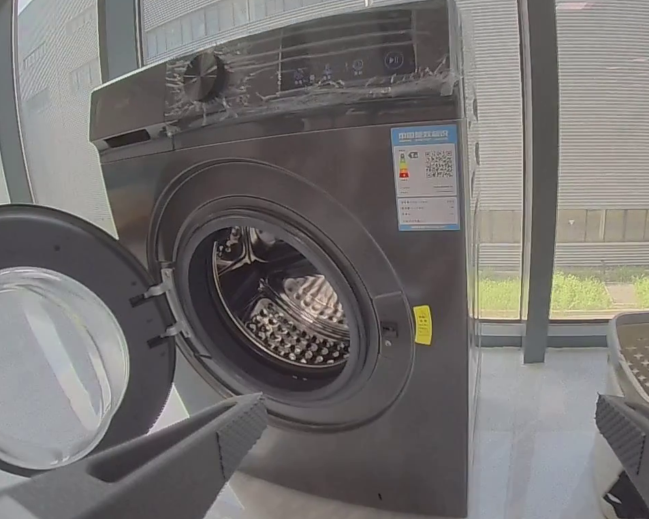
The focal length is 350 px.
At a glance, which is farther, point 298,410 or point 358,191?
point 298,410

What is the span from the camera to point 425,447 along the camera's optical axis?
50.9 cm

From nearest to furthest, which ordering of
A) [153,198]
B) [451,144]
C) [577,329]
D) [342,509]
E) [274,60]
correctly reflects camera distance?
[451,144]
[274,60]
[153,198]
[342,509]
[577,329]

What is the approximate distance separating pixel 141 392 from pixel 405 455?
0.457 metres

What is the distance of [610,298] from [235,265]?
1.095m

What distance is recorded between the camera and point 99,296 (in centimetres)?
53.9

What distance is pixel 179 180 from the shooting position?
50.1 cm

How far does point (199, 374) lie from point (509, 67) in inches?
39.37

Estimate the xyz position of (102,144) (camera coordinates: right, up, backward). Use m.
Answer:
(-0.382, 0.178, -0.553)

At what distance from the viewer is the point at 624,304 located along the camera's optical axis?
0.857 meters

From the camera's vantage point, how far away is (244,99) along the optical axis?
0.391 m

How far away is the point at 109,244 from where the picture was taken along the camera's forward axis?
0.540 metres

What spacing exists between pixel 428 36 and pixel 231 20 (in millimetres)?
1072

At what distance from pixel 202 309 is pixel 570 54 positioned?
101.2 centimetres

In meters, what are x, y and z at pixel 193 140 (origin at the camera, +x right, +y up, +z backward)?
(-0.179, 0.151, -0.456)

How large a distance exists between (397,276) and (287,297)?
44.9cm

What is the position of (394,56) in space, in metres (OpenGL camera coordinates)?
(0.060, 0.196, -0.304)

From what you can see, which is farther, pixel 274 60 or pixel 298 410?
pixel 298 410

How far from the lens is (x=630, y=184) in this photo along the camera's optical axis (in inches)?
28.07

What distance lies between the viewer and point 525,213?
0.843 metres

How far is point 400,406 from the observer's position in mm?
492

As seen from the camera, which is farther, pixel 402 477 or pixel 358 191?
pixel 402 477

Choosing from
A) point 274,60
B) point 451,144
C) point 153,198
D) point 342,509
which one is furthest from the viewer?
point 342,509
